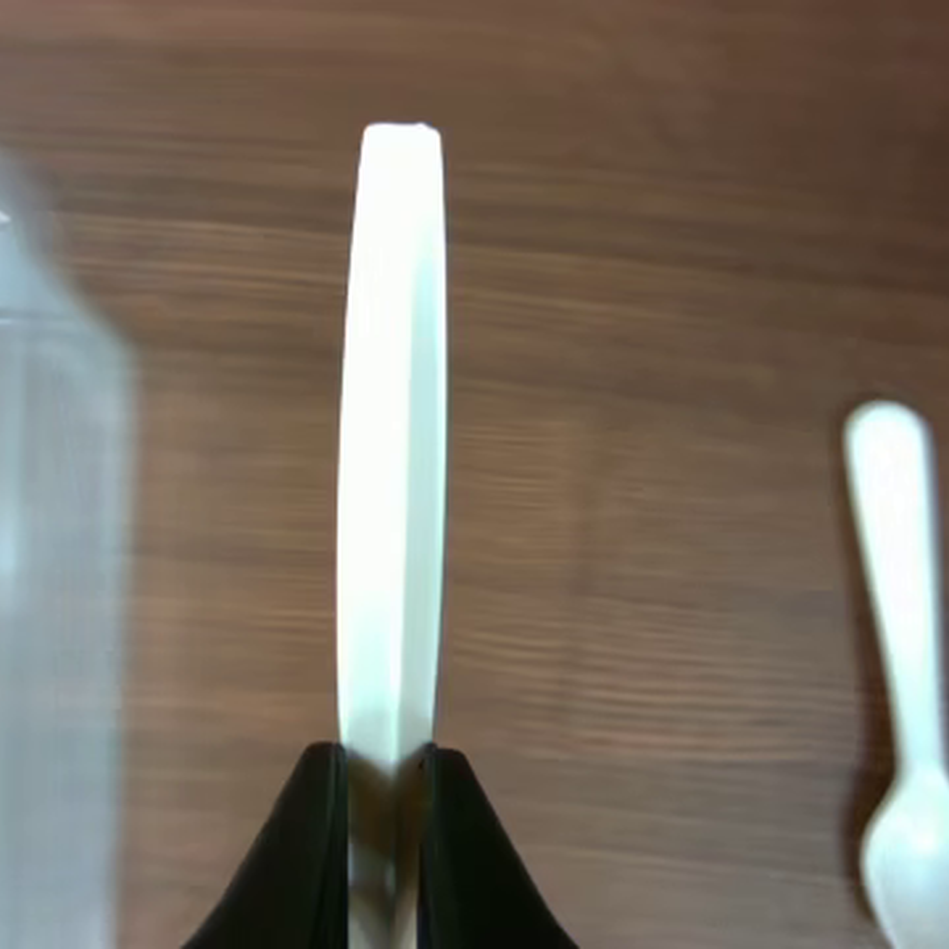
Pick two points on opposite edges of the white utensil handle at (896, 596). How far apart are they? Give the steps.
True size ≈ 10.6 cm
Edge pixels: (887, 403), (905, 772)
Size in pixels = √((905 − 887)² + (772 − 403)²) = 369 px
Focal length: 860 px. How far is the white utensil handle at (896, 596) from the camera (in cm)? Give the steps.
Depth = focal length × true size ÷ size in pixels = 860 × 10.6 ÷ 369 = 24.7 cm
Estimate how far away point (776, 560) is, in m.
0.248
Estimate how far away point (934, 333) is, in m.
0.252
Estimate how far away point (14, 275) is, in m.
0.252
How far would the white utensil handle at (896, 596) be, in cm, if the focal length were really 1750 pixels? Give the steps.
Depth = focal length × true size ÷ size in pixels = 1750 × 10.6 ÷ 369 = 50.3 cm
